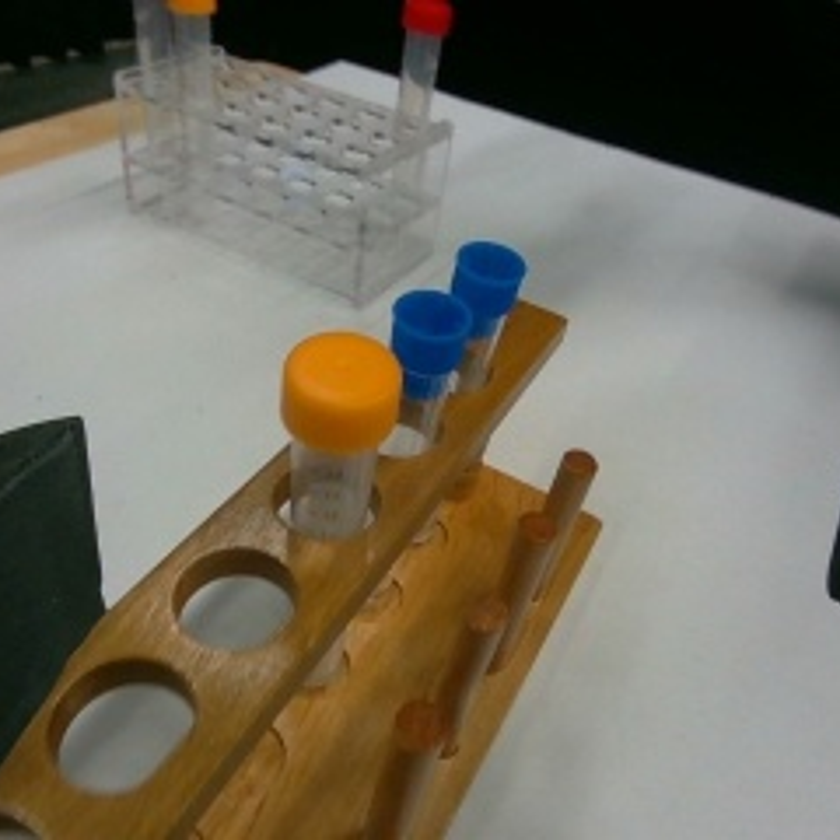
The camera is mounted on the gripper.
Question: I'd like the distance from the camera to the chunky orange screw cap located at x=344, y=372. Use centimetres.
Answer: 12.9 cm

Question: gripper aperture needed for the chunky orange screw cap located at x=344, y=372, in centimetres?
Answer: 1.9 cm

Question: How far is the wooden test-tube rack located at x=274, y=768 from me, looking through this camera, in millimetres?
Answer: 187 mm

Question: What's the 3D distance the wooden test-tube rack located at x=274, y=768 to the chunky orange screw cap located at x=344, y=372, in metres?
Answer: 0.112 m

